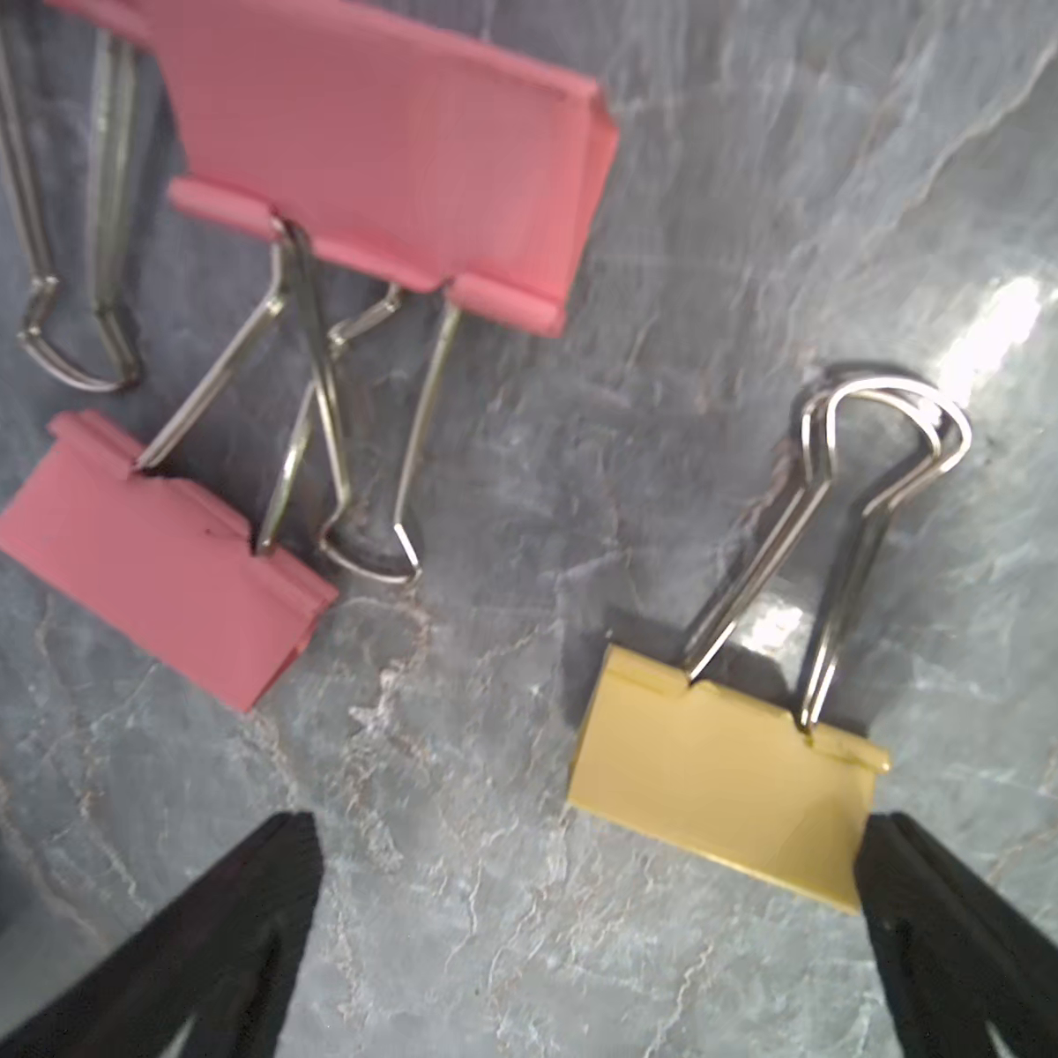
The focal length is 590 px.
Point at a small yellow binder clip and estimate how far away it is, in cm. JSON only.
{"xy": [722, 773], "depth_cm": 9.9}
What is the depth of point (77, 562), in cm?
10.1
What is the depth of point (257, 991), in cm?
8.5
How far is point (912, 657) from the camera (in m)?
0.100
